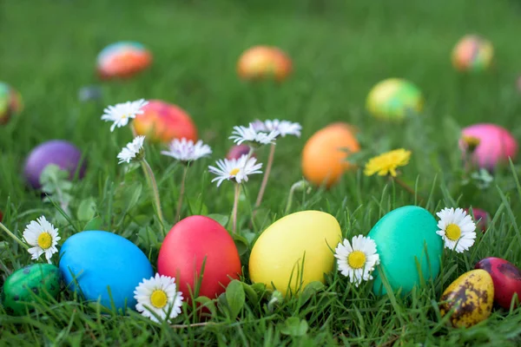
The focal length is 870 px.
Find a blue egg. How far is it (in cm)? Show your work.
Location: (103, 267)
Opposite edges: (60, 250), (149, 278)
Apparent span = √((149 − 60)² + (278 − 250)²) = 93 px
Physical span ≈ 5.4 cm
Depth = focal length × physical span ÷ apparent span = 870 × 5.4 ÷ 93 = 50.5 cm
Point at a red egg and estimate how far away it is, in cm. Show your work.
Location: (198, 252)
Opposite edges: (168, 232), (230, 280)
Apparent span = √((230 − 168)² + (280 − 232)²) = 78 px
Physical span ≈ 4.5 cm
Depth = focal length × physical span ÷ apparent span = 870 × 4.5 ÷ 78 = 50.2 cm
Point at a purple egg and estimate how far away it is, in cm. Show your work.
Location: (53, 157)
Opposite edges: (23, 167), (81, 153)
Apparent span = √((81 − 23)² + (167 − 153)²) = 60 px
Physical span ≈ 4.6 cm
Depth = focal length × physical span ÷ apparent span = 870 × 4.6 ÷ 60 = 66.7 cm
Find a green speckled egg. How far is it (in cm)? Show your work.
Location: (406, 248)
Opposite edges: (397, 290), (414, 206)
Apparent span = √((414 − 397)² + (290 − 206)²) = 86 px
Physical span ≈ 5.0 cm
Depth = focal length × physical span ÷ apparent span = 870 × 5.0 ÷ 86 = 50.6 cm
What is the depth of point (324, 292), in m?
0.50
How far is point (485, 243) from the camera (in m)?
0.54
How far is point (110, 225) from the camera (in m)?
0.57
